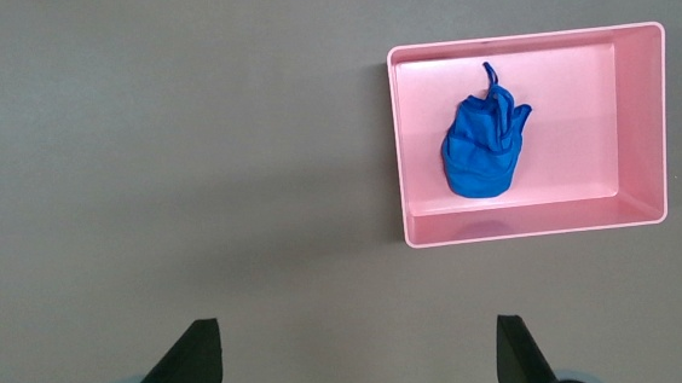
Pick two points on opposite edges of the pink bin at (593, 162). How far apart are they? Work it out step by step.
True size ≈ 33.1 cm
Edge pixels: (397, 148), (664, 122)
Apparent size = √((664 - 397)² + (148 - 122)²) = 268 px
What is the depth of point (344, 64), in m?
0.629
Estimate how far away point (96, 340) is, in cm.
68.6
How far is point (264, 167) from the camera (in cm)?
64.9
